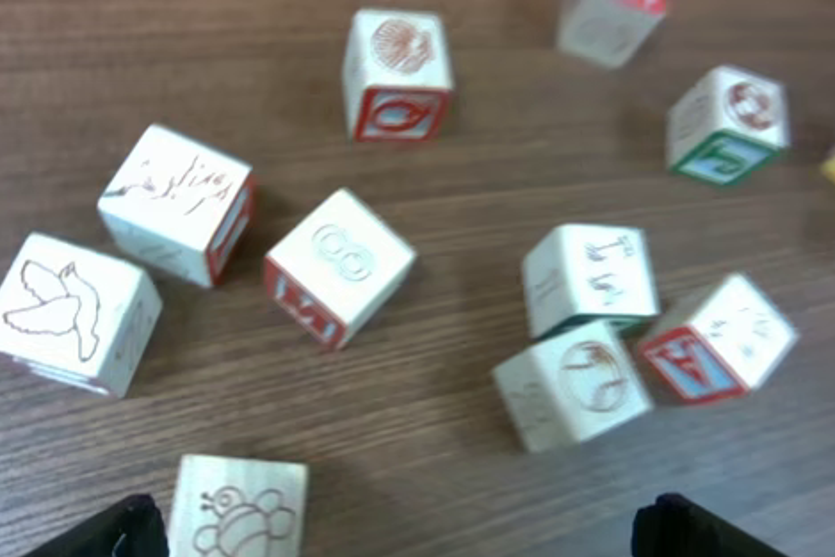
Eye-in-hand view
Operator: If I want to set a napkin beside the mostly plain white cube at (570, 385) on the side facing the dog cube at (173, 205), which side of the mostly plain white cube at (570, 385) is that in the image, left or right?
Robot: Left
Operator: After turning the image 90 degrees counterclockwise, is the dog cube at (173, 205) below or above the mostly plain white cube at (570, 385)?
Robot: Below
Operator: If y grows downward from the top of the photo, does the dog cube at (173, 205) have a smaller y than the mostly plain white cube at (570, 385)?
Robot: Yes
